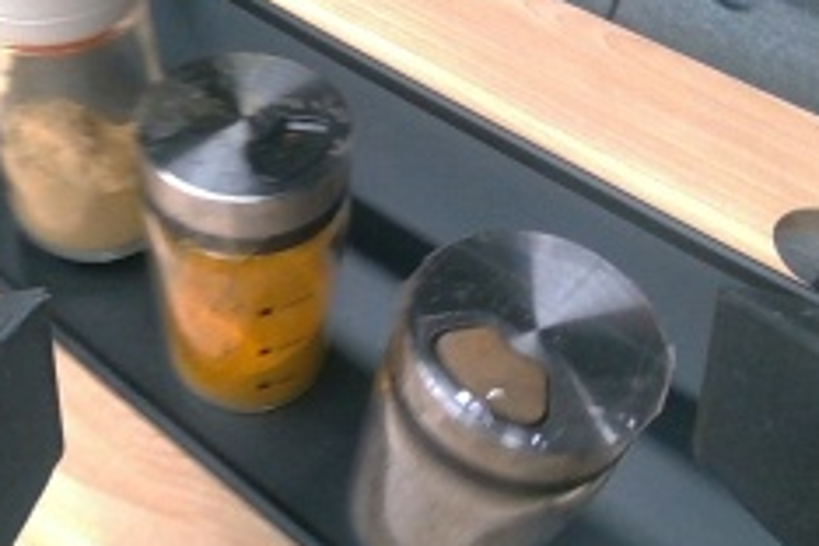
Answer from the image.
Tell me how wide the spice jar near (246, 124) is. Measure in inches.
Edge to edge, the spice jar near (246, 124) spans 2.0 inches.
